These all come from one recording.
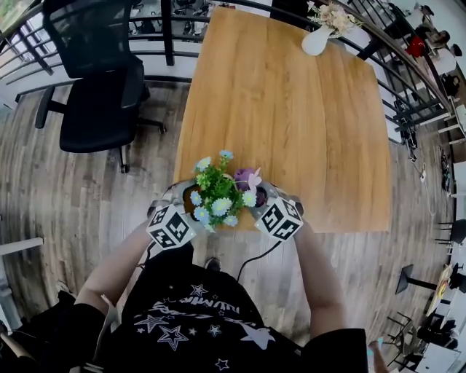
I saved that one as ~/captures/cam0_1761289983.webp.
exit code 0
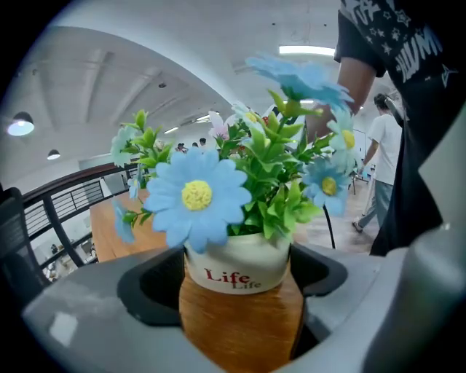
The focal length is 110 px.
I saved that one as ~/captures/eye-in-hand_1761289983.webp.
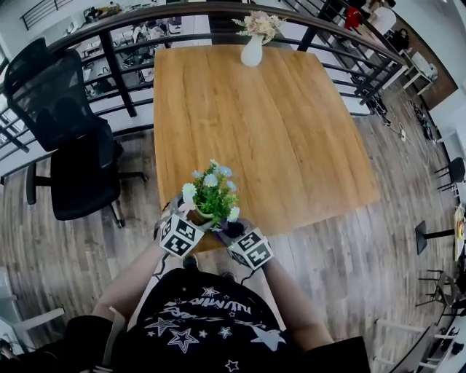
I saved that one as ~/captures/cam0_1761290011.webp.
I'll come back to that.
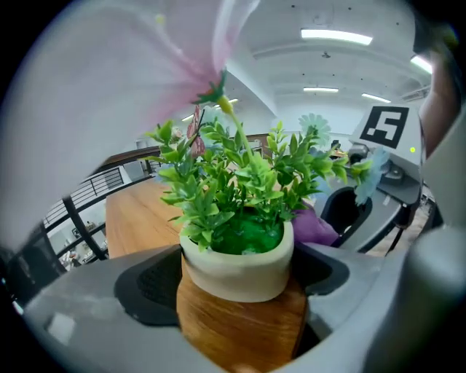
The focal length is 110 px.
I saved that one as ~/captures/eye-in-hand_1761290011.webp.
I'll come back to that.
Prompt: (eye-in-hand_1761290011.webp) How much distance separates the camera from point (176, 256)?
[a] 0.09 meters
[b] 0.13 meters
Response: [a] 0.09 meters

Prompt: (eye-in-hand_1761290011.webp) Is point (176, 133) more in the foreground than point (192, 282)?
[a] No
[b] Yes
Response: [a] No

